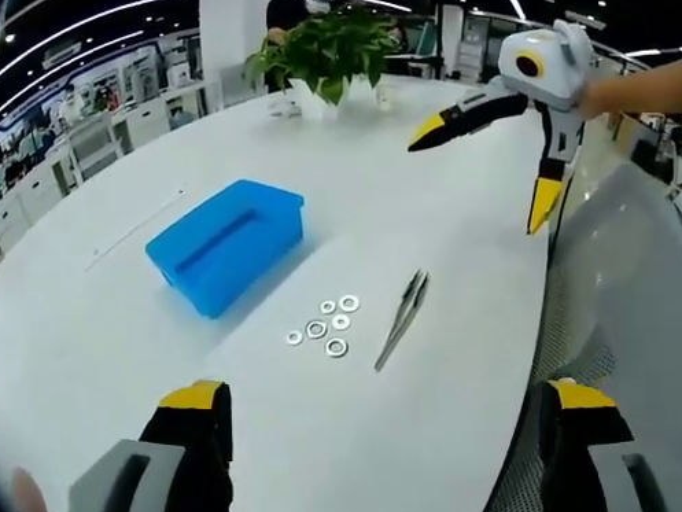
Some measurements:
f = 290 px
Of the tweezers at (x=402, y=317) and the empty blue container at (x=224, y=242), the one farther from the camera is the empty blue container.
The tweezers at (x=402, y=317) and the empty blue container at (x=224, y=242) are 9.6 inches apart.
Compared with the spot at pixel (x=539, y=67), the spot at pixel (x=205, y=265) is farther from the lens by 6.6 inches.
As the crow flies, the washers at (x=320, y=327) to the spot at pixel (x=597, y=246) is 13.1 inches.
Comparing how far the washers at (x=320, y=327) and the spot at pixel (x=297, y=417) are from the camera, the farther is the washers at (x=320, y=327).
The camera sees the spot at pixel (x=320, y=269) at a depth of 12.3 inches.
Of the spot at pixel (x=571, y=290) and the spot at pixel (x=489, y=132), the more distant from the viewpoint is the spot at pixel (x=489, y=132).
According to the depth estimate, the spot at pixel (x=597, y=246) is 9.6 inches from the camera.
